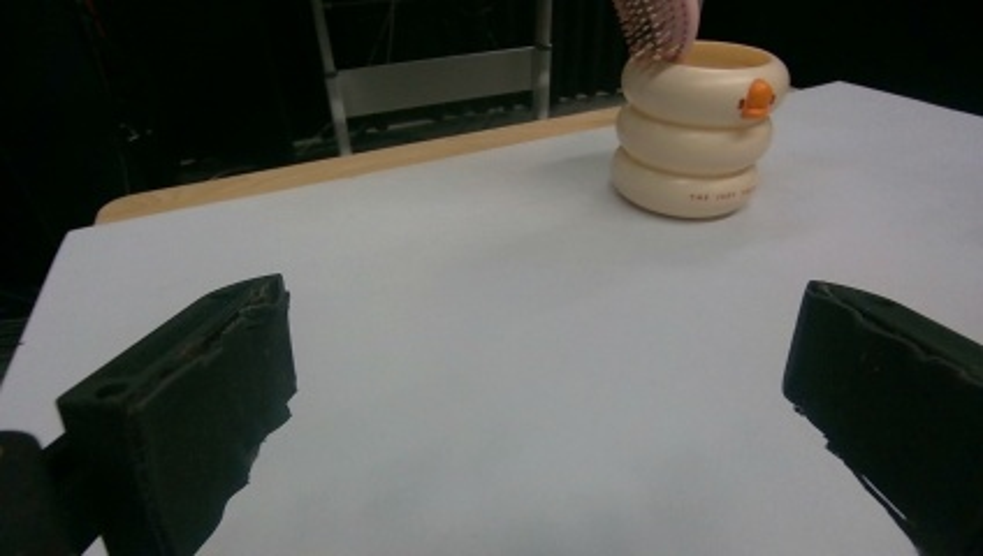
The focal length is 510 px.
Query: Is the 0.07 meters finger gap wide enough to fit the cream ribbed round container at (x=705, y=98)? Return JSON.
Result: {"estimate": false}
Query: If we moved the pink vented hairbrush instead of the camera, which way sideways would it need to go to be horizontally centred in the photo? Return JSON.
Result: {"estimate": "left"}
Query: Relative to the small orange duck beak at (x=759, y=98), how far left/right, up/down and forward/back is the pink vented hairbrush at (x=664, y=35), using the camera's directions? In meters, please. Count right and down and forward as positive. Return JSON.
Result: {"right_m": -0.06, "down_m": -0.04, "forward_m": 0.00}
